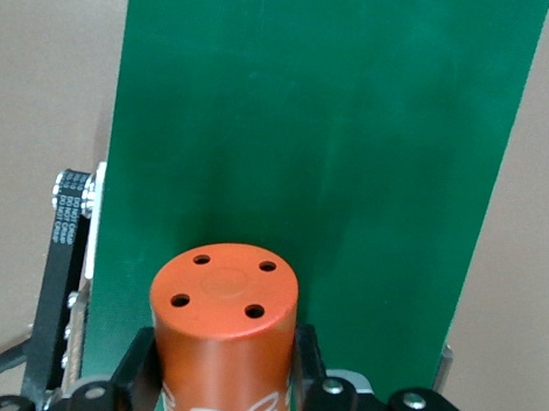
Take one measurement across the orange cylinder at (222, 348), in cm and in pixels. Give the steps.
True size ≈ 3.9 cm
Opposite edges: (157, 348), (291, 348)
Size in pixels = 291 − 157 = 134 px
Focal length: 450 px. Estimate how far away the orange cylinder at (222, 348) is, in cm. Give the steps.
Depth = focal length × true size / size in pixels = 450 × 3.9 / 134 = 13.1 cm
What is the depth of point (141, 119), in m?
0.162
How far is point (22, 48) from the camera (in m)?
0.219
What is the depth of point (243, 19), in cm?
15.6
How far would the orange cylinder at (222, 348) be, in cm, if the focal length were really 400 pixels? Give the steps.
Depth = focal length × true size / size in pixels = 400 × 3.9 / 134 = 11.6 cm
